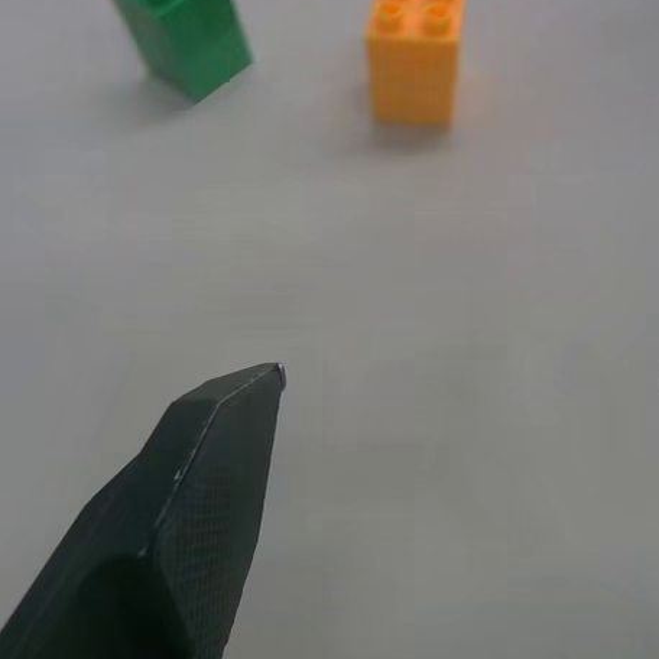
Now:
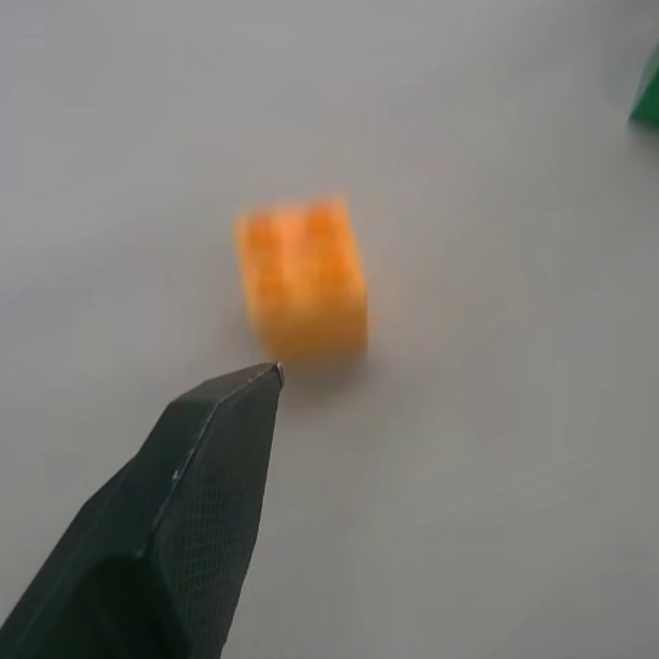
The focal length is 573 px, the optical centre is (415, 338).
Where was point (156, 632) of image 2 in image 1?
on the gripper
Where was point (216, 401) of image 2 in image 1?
on the gripper
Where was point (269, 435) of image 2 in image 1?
on the gripper
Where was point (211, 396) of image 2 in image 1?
on the gripper
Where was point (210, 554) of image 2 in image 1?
on the gripper
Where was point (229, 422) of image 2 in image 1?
on the gripper
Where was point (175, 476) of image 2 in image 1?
on the gripper
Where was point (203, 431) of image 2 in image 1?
on the gripper
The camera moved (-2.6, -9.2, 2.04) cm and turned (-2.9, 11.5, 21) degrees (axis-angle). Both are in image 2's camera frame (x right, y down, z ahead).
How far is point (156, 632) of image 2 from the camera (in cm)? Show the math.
Match in image 1: it moves with the camera, so can't triangulate
Depth by eye ≈ 6.0 cm
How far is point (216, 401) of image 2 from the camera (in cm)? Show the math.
Match in image 1: it moves with the camera, so can't triangulate
Depth by eye ≈ 7.5 cm
